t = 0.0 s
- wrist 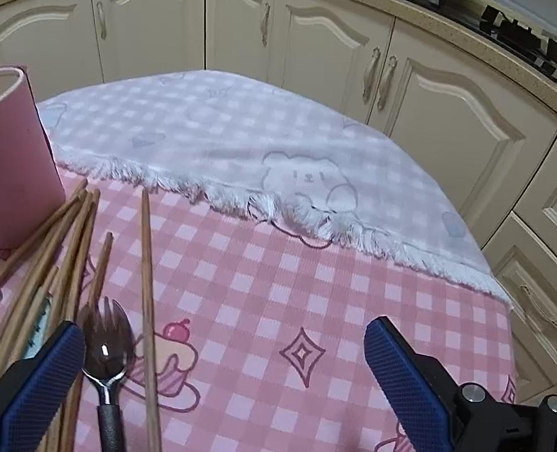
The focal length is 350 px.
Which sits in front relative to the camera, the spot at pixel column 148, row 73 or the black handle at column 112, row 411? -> black handle at column 112, row 411
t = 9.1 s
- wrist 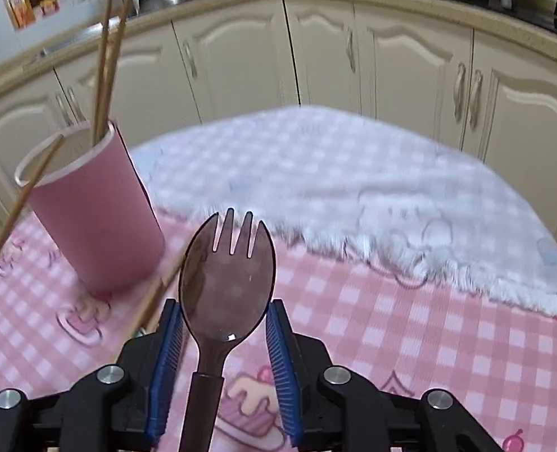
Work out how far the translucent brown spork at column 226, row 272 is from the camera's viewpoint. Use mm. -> 125
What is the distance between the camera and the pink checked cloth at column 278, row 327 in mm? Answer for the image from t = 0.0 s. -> 194
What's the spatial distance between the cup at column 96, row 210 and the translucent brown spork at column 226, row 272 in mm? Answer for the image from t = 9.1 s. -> 126
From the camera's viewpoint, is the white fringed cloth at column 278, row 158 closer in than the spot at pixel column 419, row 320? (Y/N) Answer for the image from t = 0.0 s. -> N
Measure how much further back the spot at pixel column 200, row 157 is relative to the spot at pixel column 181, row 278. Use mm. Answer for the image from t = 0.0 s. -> 70
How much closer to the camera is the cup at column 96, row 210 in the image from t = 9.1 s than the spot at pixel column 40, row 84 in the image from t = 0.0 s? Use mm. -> 702
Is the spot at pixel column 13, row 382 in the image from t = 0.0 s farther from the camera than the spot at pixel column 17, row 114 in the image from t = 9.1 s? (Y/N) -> N
